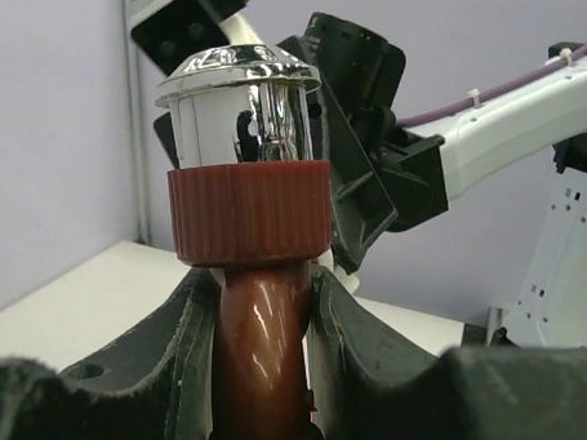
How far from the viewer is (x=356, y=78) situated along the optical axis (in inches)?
12.59

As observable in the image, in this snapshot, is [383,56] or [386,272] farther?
[386,272]

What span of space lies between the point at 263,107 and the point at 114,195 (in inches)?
38.45

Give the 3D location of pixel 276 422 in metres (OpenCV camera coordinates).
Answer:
(-0.003, 0.038, 0.095)

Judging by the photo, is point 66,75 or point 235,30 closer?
point 235,30

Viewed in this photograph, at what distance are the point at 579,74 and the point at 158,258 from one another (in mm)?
795

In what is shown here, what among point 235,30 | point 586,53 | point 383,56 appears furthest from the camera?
point 586,53

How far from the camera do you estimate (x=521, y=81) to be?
41.5 cm

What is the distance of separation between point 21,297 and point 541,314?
78.2cm

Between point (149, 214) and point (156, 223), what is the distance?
0.03 m

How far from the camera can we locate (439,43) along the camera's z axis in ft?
2.49

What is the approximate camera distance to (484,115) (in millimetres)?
385

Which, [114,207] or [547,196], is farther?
[114,207]

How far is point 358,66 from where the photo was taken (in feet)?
1.04

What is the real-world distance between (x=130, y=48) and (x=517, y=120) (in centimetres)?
78.4

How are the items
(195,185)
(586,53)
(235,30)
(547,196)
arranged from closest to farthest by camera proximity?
(195,185)
(235,30)
(586,53)
(547,196)

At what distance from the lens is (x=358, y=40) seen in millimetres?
311

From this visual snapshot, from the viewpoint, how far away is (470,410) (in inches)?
1.50

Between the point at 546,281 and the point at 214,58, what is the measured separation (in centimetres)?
49.4

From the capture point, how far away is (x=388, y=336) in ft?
0.30

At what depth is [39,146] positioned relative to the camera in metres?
0.81

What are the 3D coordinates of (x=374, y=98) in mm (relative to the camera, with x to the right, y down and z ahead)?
(54, -80, 337)

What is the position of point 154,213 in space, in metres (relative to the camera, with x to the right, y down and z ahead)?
(-0.303, -0.014, 1.090)
